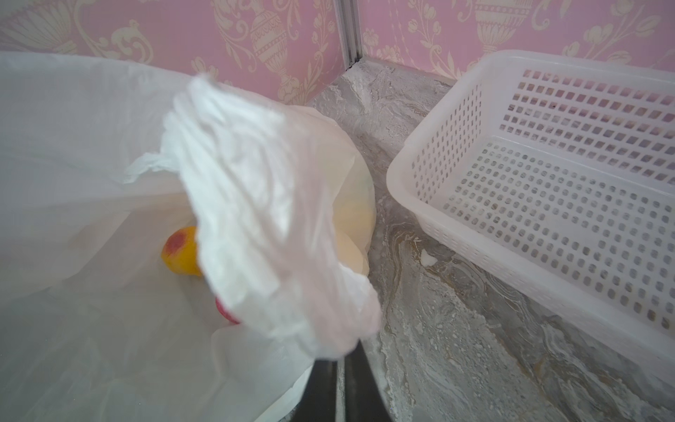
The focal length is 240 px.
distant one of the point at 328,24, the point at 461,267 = the point at 328,24
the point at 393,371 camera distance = 9.5 in
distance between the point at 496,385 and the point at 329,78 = 25.3 in
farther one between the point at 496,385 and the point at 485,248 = the point at 496,385
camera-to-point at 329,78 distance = 24.5 in
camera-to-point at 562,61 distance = 10.9 in
